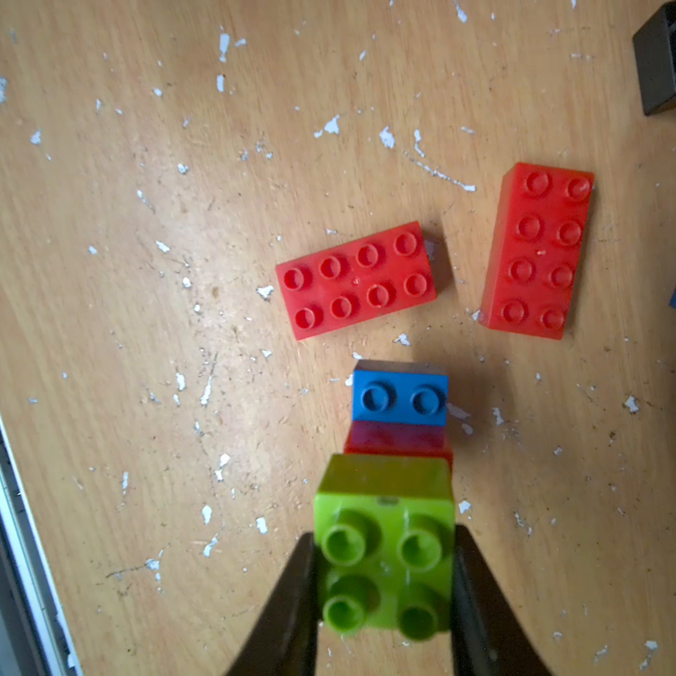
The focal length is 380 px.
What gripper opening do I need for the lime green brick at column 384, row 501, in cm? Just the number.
2.8

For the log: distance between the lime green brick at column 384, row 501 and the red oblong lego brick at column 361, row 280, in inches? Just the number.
3.8

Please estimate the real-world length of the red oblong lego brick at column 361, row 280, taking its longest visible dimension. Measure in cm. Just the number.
6.2

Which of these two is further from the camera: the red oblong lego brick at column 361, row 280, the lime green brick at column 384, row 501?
red oblong lego brick

